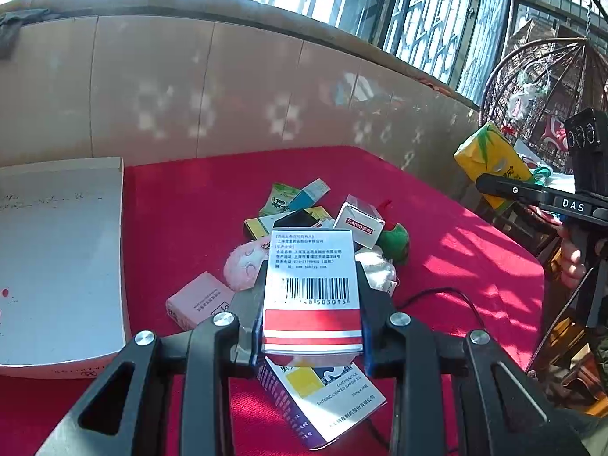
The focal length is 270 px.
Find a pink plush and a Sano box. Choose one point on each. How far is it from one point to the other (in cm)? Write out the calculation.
Pink plush: at (242, 264), depth: about 22.9 cm
Sano box: at (359, 217), depth: about 24.9 cm
Gap across the image: about 11.3 cm
Depth gap = 24.9 - 22.9 = 2.0 cm
Straight-line distance = sqrt(gap across the image^2 + depth gap^2) = sqrt(11.3^2 + 2.0^2) = 11.5 cm
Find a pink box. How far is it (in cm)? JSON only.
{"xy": [203, 296], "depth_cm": 19.7}
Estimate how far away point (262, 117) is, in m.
0.528
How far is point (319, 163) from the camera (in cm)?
58.1
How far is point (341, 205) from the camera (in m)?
0.440
